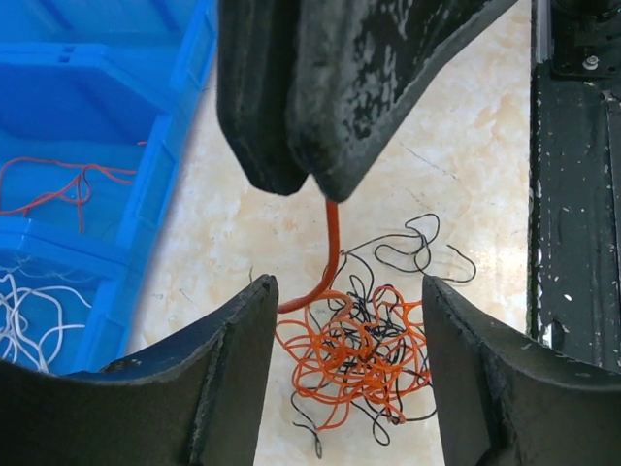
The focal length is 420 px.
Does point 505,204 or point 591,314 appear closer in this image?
point 591,314

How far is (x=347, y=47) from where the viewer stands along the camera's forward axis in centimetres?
4.4

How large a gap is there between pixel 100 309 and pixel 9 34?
353 mm

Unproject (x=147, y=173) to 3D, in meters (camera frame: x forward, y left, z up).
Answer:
(0.366, 0.136, 0.050)

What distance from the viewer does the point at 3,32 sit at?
18.59 inches

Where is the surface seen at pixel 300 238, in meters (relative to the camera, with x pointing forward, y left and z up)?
(0.379, 0.008, -0.005)

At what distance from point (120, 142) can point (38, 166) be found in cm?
9.2

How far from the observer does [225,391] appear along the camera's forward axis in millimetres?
94

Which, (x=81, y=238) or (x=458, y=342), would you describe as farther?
(x=81, y=238)

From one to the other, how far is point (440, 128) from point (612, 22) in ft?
0.684

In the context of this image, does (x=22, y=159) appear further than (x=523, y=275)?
Yes

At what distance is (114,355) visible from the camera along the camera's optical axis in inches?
13.18

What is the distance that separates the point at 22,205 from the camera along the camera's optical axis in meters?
0.441

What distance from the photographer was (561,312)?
1.034 feet

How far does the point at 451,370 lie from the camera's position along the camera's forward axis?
10.5cm

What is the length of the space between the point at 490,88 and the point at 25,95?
43.4 cm

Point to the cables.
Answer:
(367, 354)

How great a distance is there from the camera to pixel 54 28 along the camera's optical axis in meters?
0.519
